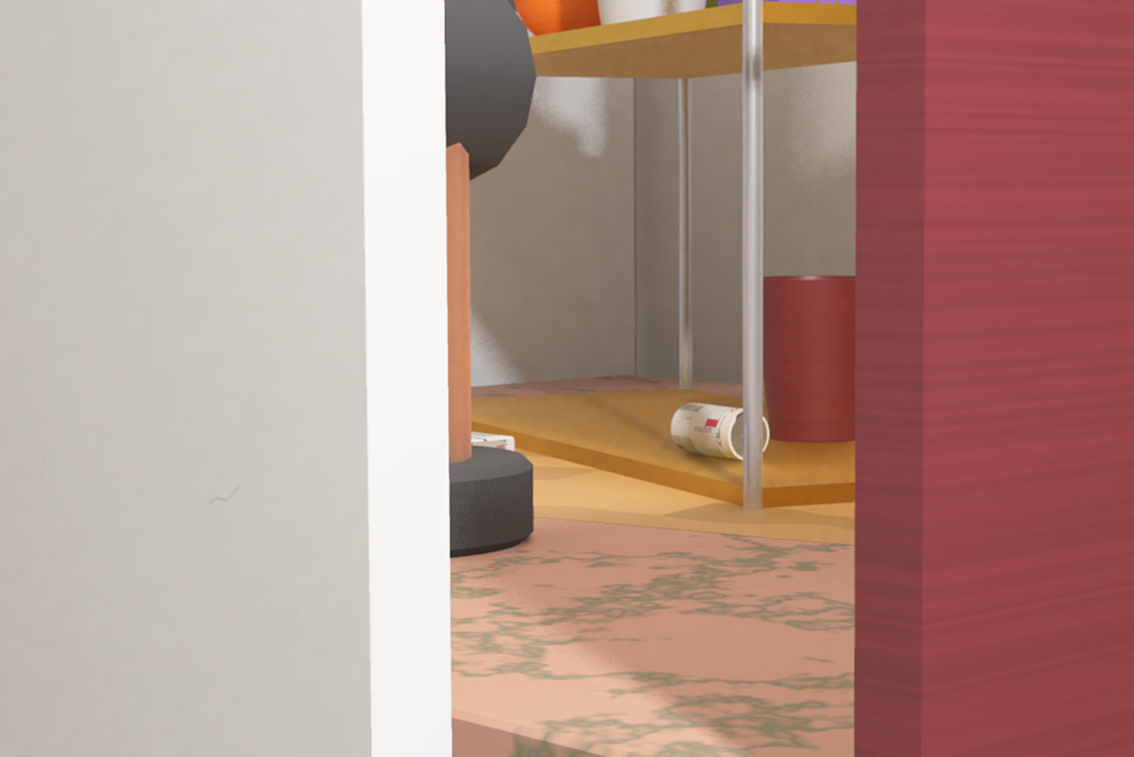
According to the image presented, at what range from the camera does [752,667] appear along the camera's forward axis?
733mm

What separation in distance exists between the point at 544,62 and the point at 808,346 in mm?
256

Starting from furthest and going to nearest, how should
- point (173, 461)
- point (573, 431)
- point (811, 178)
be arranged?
point (811, 178), point (573, 431), point (173, 461)

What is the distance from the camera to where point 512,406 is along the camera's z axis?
59.77 inches

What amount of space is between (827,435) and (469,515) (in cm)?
37.8

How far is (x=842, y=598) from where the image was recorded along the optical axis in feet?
2.807

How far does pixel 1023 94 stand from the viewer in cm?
54.6

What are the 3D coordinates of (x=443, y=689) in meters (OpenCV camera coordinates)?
(-0.025, 0.063, 0.480)

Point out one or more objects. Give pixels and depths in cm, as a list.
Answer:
- battery (711, 430): 120.9 cm

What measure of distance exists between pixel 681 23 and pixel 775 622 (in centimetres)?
42.1

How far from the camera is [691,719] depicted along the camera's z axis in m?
0.663

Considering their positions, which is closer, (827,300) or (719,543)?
(719,543)

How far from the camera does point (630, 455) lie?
1235 millimetres

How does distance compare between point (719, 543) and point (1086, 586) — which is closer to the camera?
point (1086, 586)

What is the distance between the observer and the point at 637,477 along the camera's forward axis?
1.210 metres

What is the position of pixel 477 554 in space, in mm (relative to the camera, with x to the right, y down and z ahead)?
(-36, 71, 964)

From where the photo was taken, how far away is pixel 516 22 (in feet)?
3.324

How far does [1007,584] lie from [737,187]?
4.234 feet
